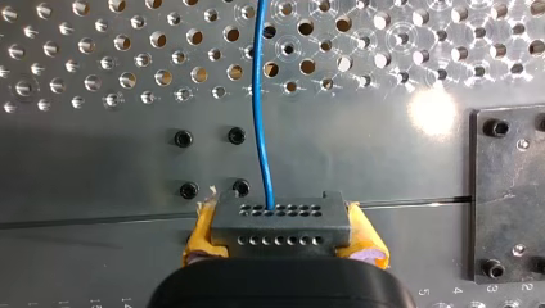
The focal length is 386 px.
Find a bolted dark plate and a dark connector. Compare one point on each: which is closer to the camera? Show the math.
Bolted dark plate: pixel (508, 192), depth ~ 21.4 cm
Dark connector: pixel (279, 219), depth ~ 11.5 cm
Compare the depths: 11.5 < 21.4
Closer: dark connector
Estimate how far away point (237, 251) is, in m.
0.113
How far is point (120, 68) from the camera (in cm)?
21.5
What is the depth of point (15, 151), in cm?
22.6
